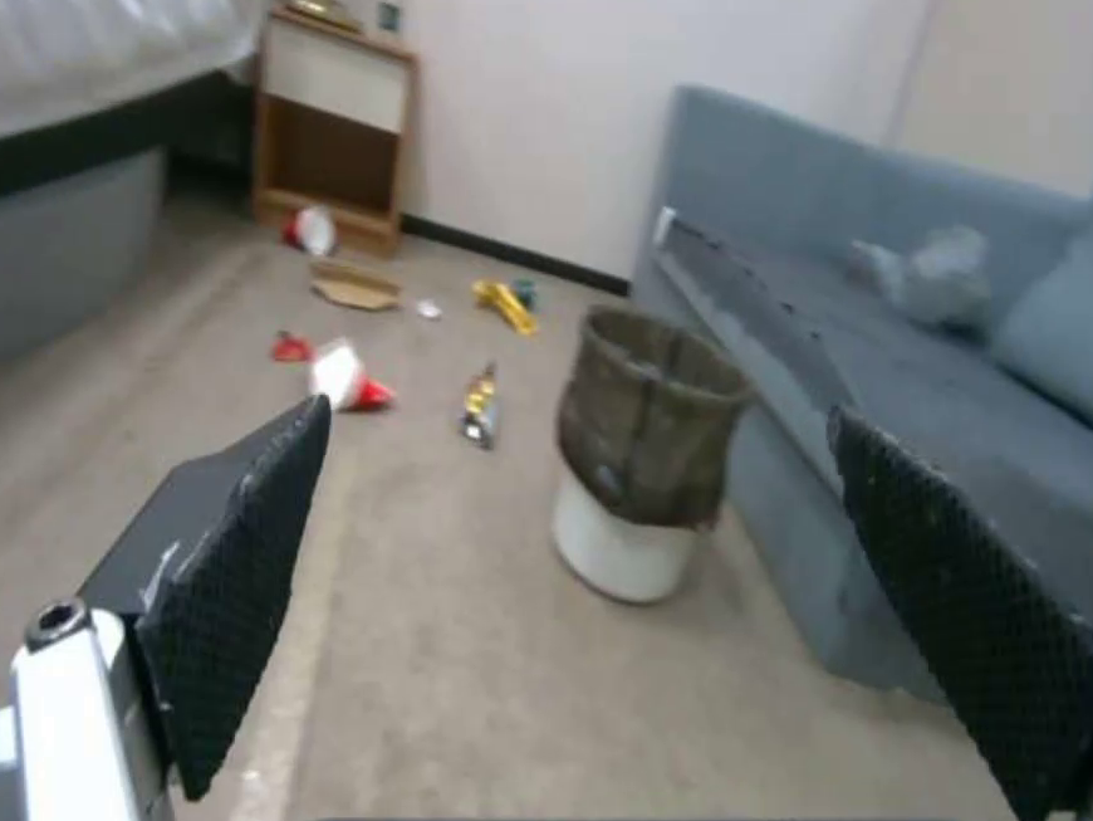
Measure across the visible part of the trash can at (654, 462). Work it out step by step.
Actual span ≈ 22.7 cm
Endpoints: (558, 437), (723, 480)
Span in pixels = √((723 − 558)² + (480 − 437)²) = 171 px
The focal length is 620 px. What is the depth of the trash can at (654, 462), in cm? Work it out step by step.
Distance = focal length × actual span ÷ span in pixels = 620 × 22.7 ÷ 171 = 82.3 cm
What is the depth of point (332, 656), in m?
0.670
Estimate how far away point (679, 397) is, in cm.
75.5
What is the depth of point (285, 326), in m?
1.277
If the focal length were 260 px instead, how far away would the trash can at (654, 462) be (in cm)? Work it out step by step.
Distance = focal length × actual span ÷ span in pixels = 260 × 22.7 ÷ 171 = 34.5 cm
